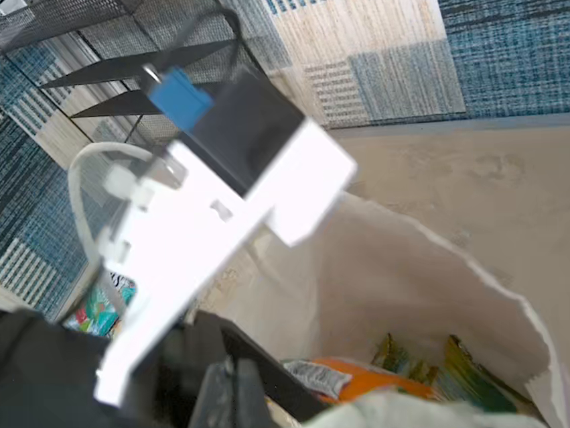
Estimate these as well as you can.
please estimate depth for the point at (516, 180)
Report lengths in mm. A rough figure will do.
The camera is 525 millimeters from the point at (516, 180).

please estimate depth for the point at (1, 133)
Report lengths in mm. A rough figure will do.
The camera is 709 millimeters from the point at (1, 133).

please estimate depth for the point at (564, 89)
Report lengths in mm. A rough figure will do.
The camera is 549 millimeters from the point at (564, 89).

please estimate depth for the point at (417, 62)
Report lengths in mm. A rough figure will do.
The camera is 584 millimeters from the point at (417, 62).

please estimate depth for the point at (185, 36)
Report lengths in mm. A rough figure will do.
The camera is 596 millimeters from the point at (185, 36).

please estimate depth for the point at (306, 42)
Report lengths in mm. A rough figure will do.
The camera is 615 millimeters from the point at (306, 42).

